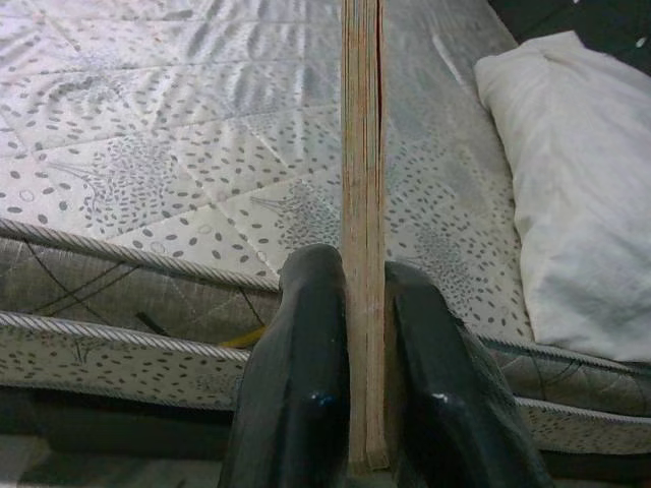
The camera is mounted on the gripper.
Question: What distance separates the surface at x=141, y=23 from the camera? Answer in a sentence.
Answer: I'd say 502 millimetres.

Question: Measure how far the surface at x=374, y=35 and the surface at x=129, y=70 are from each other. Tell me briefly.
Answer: Estimated: 430 millimetres.

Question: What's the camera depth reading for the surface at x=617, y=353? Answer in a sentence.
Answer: That's 425 millimetres.

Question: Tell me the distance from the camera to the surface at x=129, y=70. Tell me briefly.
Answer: Approximately 434 millimetres.

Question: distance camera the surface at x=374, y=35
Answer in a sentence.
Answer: I'd estimate 91 millimetres.

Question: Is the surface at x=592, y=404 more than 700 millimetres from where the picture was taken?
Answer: no

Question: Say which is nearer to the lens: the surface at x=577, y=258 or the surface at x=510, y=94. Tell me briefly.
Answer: The surface at x=577, y=258, by the look of it.

